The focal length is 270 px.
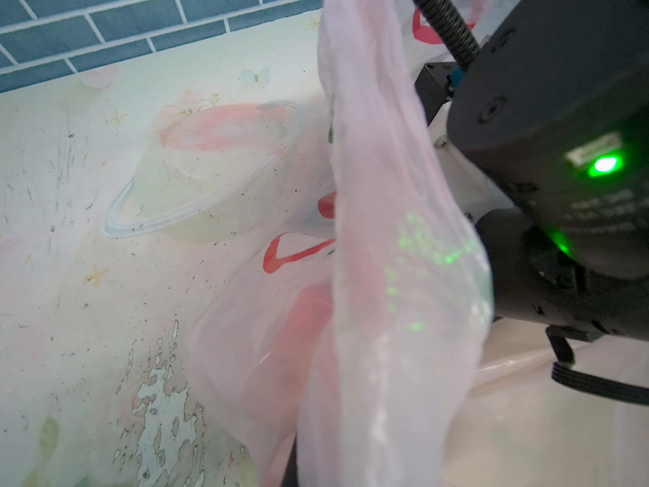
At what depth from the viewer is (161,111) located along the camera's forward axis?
0.38 meters

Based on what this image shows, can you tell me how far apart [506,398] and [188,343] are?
11.18 inches

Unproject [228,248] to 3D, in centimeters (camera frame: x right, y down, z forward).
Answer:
(-10.3, 0.7, 28.7)

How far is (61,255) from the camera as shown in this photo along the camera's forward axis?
282mm

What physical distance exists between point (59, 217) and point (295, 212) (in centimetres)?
27.0

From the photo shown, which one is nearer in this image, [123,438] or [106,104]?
[123,438]

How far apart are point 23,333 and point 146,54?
15.58 inches

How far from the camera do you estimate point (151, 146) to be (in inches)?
13.75

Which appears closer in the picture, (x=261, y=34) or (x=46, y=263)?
(x=46, y=263)

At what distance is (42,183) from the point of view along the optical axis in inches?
12.75

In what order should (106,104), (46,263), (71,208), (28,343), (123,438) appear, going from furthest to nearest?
(106,104) → (71,208) → (46,263) → (28,343) → (123,438)

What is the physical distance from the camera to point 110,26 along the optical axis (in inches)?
16.41

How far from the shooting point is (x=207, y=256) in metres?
0.28

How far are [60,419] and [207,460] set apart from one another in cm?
13.5

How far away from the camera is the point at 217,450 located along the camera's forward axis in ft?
0.68

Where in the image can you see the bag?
[377,253]

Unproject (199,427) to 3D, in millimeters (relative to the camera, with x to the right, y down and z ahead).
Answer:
(-105, 144, 214)

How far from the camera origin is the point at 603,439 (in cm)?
21.7
